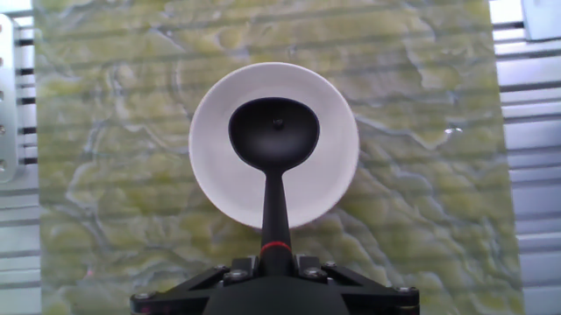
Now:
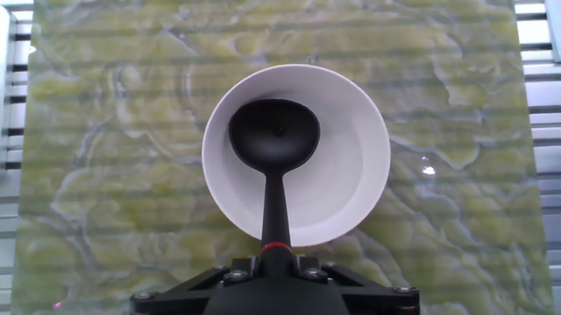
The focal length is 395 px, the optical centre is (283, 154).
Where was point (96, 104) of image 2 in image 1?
[97, 102]
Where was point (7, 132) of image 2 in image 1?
[22, 131]
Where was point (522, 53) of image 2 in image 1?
[495, 33]
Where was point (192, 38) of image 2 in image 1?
[179, 35]
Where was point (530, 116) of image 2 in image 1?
[501, 95]
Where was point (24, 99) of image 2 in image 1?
[34, 100]
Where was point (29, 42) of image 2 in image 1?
[32, 47]
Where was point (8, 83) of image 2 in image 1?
[18, 86]
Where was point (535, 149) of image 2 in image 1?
[505, 127]
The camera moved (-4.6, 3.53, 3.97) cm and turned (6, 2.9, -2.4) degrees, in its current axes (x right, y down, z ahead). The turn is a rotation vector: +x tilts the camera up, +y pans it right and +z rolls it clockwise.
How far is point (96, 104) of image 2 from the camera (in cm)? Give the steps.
Match in image 1: (97, 102)
Lens distortion: small
Without the rotation = (97, 102) rotated by (-6, -2.9, 2.4) degrees = (75, 135)
Disparity in y = 135 - 104 = 31 px
Pixels from centre = 135 - 154 = -19 px
Depth = (focal length × move down - pixels from centre × move ahead) / disparity = (395 × 3.53 - (-19) × 3.97) / 31 = (1394.35 - (-75.43)) / 31 = 1469.78 / 31 = 47.4 cm
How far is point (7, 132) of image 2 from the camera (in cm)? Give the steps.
Match in image 1: (22, 131)
Lens distortion: small
Without the rotation = (22, 131) rotated by (-6, -2.9, 2.4) degrees = (-7, 161)
Disparity in y = 161 - 132 = 29 px
Pixels from centre = 161 - 154 = 7 px
Depth = (focal length × move down - pixels from centre × move ahead) / disparity = (395 × 3.53 - 7 × 3.97) / 29 = (1394.35 - 27.79) / 29 = 1366.56 / 29 = 47.1 cm
